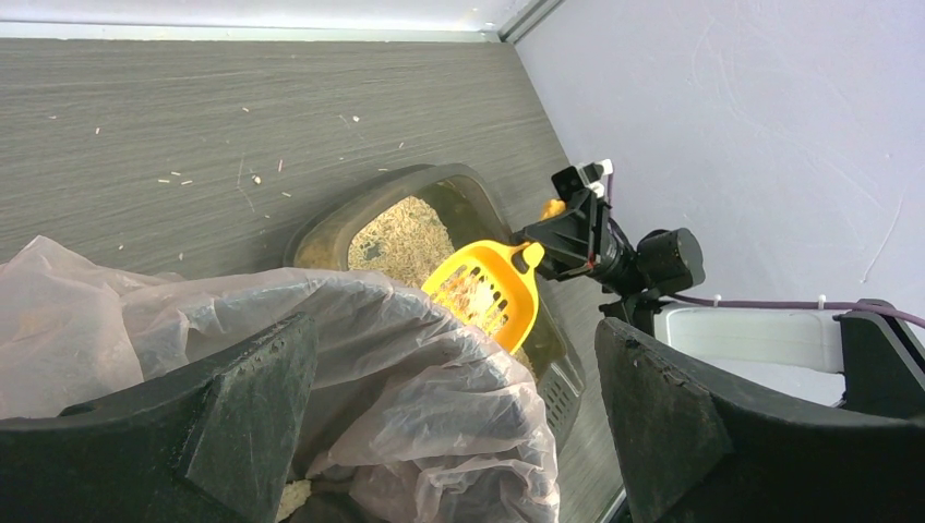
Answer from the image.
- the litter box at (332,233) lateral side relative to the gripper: left
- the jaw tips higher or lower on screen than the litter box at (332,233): lower
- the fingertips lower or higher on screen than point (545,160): lower
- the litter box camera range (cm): 40.7
